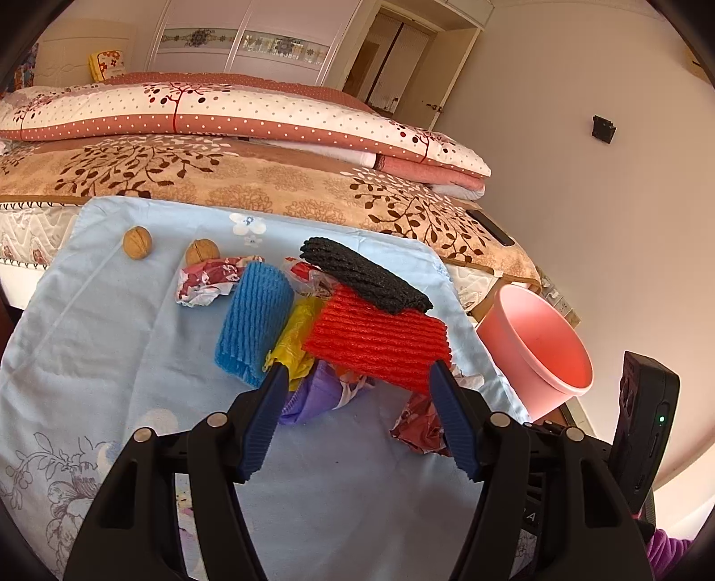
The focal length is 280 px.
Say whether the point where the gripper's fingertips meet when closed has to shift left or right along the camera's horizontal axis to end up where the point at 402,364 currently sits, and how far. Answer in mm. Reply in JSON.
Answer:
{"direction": "right", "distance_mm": 27}

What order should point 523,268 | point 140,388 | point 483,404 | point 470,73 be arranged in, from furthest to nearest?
1. point 470,73
2. point 523,268
3. point 140,388
4. point 483,404

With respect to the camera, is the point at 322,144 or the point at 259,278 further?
the point at 322,144

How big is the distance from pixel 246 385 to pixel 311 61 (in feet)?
8.611

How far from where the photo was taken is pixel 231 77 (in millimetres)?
1031

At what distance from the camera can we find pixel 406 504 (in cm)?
14.8

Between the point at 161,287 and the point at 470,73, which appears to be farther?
the point at 470,73

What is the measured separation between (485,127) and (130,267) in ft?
7.591

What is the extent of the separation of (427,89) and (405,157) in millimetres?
2559

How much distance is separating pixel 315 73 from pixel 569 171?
83.92 inches

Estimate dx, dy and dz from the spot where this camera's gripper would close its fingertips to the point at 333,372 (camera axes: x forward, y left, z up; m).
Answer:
(0.051, 0.017, -0.018)

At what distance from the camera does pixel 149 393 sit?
0.139 metres

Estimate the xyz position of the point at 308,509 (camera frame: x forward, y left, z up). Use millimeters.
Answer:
(129, 31, -132)

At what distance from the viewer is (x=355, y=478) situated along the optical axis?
15.6 centimetres

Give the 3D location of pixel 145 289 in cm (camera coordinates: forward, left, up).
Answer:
(19.6, 19.4, 0.4)

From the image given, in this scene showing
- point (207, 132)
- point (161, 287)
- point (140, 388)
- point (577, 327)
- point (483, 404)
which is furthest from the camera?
point (577, 327)

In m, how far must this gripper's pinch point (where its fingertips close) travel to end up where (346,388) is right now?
0.063

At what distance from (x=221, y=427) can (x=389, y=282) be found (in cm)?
14.1

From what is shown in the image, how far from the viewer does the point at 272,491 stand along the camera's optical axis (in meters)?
0.131

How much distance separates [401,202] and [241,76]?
1404 mm

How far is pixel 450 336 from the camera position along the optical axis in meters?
0.310

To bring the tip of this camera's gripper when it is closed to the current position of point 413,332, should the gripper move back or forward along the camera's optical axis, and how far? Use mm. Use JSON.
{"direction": "forward", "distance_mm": 45}

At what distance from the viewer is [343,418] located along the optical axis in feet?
0.624

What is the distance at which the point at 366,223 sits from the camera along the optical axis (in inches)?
17.91

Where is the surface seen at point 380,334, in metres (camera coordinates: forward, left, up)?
(0.166, -0.013, -0.024)

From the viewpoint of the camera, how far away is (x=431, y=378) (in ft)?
0.368
